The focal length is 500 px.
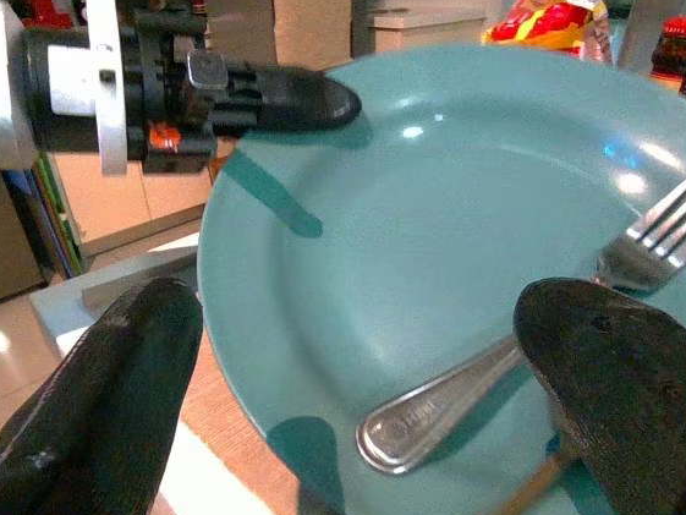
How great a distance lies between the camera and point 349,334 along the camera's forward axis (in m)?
0.16

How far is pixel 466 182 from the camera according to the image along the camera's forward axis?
0.21 meters

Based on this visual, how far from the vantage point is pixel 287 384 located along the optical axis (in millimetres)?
142

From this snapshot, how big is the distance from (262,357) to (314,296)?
0.111ft

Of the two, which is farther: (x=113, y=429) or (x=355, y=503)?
(x=355, y=503)

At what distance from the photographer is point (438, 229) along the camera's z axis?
7.75 inches

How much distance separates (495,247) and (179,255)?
17.1cm

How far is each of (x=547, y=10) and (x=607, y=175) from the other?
8.42 inches

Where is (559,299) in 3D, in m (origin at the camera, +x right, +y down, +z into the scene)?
(0.039, 0.007, 0.090)

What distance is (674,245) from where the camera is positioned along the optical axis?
175mm

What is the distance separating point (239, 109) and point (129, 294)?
0.12 metres

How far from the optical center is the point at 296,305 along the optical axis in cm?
16.5

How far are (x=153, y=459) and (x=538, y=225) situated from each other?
16.8 centimetres

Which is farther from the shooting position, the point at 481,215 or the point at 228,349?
the point at 481,215

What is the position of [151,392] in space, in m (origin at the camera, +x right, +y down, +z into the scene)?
(-0.029, 0.020, 0.073)

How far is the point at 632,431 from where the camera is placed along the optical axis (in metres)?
0.07

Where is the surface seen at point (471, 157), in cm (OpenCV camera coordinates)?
(5.6, -4.4, 21.7)

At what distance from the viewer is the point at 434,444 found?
0.13 metres

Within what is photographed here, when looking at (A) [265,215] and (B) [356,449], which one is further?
(A) [265,215]

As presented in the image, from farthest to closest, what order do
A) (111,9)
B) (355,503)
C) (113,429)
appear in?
(111,9), (355,503), (113,429)

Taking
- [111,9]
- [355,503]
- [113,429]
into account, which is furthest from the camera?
[111,9]

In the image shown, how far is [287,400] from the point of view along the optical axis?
13.9 cm
